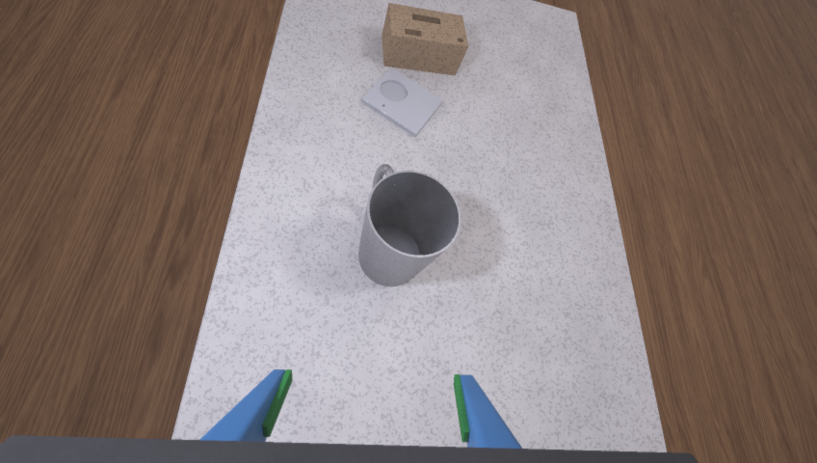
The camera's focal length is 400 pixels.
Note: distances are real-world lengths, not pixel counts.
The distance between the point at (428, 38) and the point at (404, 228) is 29 centimetres.
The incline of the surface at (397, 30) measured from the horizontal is 1 deg.
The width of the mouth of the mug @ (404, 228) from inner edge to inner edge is 9 centimetres.
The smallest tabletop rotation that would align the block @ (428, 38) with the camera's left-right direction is 5 deg.
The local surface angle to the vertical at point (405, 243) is 90 deg.
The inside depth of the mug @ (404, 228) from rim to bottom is 12 centimetres.
